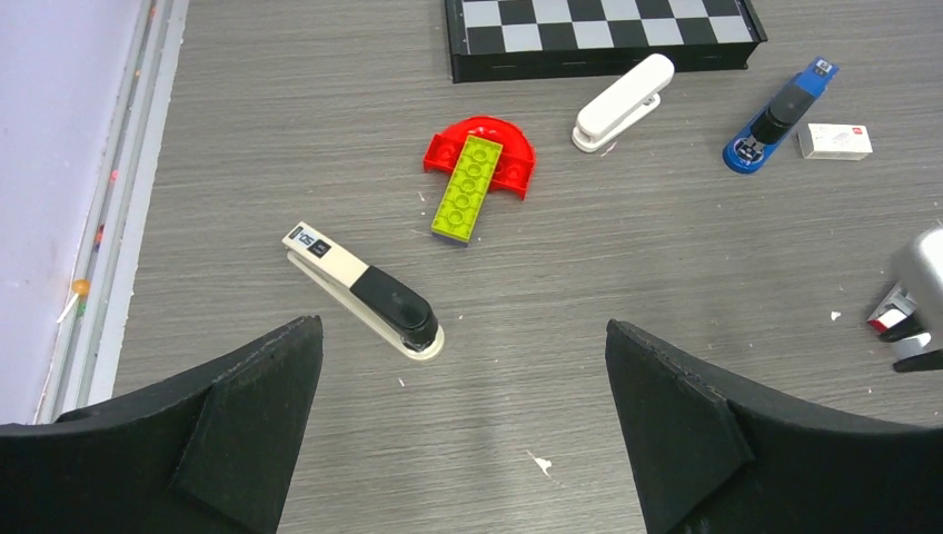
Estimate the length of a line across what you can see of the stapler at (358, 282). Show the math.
Actual span: about 15.0 cm
Opposite edges: (292, 230), (442, 349)
Span in pixels = sqrt((442 - 292)^2 + (349 - 230)^2) = 191 px
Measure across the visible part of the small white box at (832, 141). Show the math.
Actual span: about 6.2 cm
Opposite edges: (800, 141), (870, 141)
Span in pixels = 870 - 800 = 70 px
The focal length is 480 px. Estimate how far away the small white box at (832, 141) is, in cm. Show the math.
Depth = focal length * actual span / span in pixels = 480 * 6.2 / 70 = 42.5 cm
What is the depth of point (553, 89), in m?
0.483
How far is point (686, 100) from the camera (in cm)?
48.2
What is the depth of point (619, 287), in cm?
40.4
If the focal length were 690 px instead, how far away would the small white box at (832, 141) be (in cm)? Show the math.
Depth = focal length * actual span / span in pixels = 690 * 6.2 / 70 = 61.1 cm
